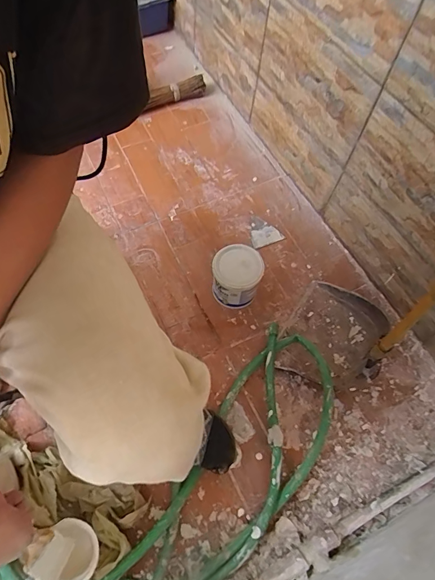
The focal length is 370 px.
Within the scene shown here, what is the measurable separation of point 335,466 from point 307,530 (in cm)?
13.1

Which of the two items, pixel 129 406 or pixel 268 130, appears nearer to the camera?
pixel 129 406

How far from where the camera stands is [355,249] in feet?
3.172

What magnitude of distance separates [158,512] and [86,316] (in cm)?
53.1

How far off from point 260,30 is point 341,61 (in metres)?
0.320

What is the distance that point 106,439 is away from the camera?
0.281 meters

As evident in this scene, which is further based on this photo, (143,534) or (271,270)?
(271,270)

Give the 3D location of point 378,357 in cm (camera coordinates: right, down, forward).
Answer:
(32.8, 13.9, 76.3)

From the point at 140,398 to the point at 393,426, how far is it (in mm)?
687

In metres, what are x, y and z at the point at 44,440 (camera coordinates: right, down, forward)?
(-0.350, 0.305, 0.733)

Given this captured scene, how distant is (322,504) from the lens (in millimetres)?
708

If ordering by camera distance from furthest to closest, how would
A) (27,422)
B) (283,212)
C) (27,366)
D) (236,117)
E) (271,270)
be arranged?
(236,117), (283,212), (271,270), (27,422), (27,366)

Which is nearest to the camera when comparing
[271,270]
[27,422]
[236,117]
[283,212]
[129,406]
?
[129,406]

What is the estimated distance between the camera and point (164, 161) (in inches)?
44.56

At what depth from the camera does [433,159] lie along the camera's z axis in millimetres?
693

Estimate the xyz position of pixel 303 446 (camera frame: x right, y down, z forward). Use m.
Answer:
(0.176, 0.322, 0.759)

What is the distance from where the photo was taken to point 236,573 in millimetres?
651

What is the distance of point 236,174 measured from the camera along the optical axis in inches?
43.29

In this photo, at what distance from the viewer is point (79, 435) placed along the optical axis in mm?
291

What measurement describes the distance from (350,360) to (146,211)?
0.647 m

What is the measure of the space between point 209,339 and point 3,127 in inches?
25.45

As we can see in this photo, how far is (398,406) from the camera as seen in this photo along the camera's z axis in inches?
31.87
